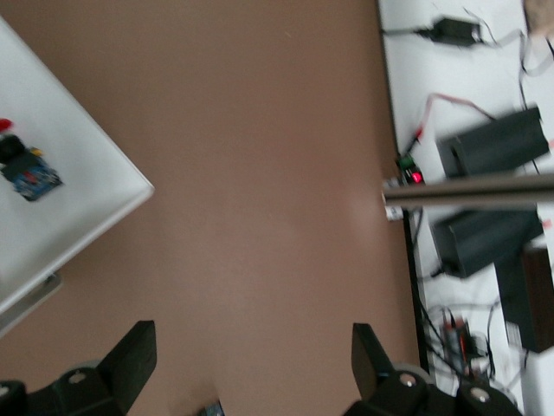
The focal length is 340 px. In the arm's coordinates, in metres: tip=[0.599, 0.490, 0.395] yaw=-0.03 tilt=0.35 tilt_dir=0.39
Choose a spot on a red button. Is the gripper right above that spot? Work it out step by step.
Red button: pixel (4, 125)
Where the gripper would land: (191, 253)
Offset right in the picture ≈ -0.196 m
Offset up in the picture ≈ 0.152 m
Picture right, in the arm's axes = (cos(yaw), sin(yaw)) = (cos(-0.03), sin(-0.03)) = (1.000, -0.030)
Picture up, in the arm's axes = (-sin(yaw), cos(yaw)) = (0.030, 1.000)
Move = offset right × picture right + offset up × picture up = -0.196 × (1.000, -0.030) + 0.152 × (0.030, 1.000) = (-0.191, 0.158) m
Goal = tip + move = (0.599, 0.490) + (-0.191, 0.158) = (0.408, 0.648) m
Distance to move = √((-0.191)² + 0.158²) = 0.248 m
Lined up (within 0.02 m)? 0.248 ≥ 0.02, so no
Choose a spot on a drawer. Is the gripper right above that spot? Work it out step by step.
Drawer: pixel (79, 234)
Where the gripper would land: (191, 253)
Offset right in the picture ≈ -0.126 m
Offset up in the picture ≈ 0.041 m
Picture right, in the arm's axes = (cos(yaw), sin(yaw)) = (cos(-0.03), sin(-0.03)) = (1.000, -0.030)
Picture up, in the arm's axes = (-sin(yaw), cos(yaw)) = (0.030, 1.000)
Move = offset right × picture right + offset up × picture up = -0.126 × (1.000, -0.030) + 0.041 × (0.030, 1.000) = (-0.125, 0.045) m
Goal = tip + move = (0.599, 0.490) + (-0.125, 0.045) = (0.474, 0.535) m
Distance to move = √((-0.125)² + 0.045²) = 0.133 m
Lined up (within 0.02 m)? 0.133 ≥ 0.02, so no
